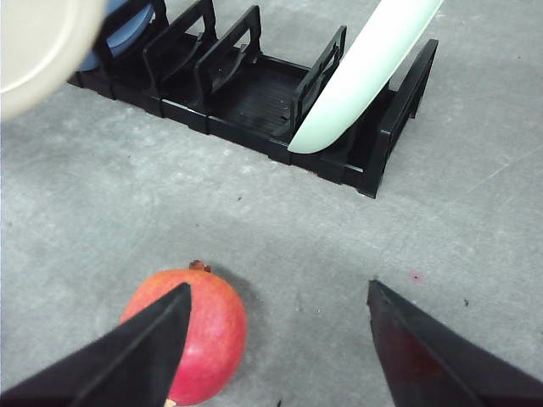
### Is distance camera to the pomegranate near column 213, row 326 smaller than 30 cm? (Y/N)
Y

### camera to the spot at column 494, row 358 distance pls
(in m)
0.080 m

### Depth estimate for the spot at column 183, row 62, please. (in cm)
40.1 cm

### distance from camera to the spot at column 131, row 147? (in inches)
14.9 in

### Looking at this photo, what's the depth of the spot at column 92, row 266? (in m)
0.310 m

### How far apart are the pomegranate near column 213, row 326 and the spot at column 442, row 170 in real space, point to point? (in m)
0.241 m

